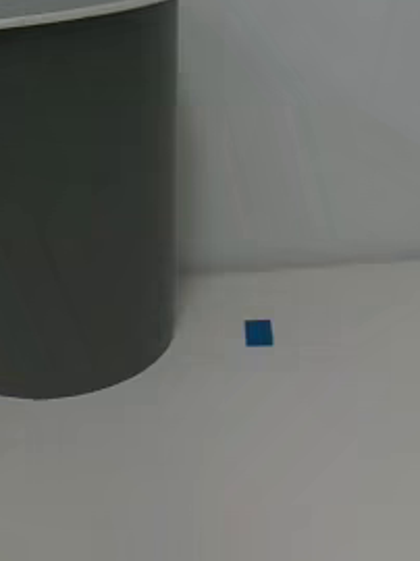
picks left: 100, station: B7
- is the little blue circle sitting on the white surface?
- It's a square, not a circle.
- Estimate depth: the gray bin seen at x=28, y=198.
- around 18.3 inches
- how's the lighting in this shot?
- Fairly dim and flat.
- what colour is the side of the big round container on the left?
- It's a dark gray.
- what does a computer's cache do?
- It keeps frequently used data close at hand so it can be read faster.
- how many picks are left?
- 100 picks
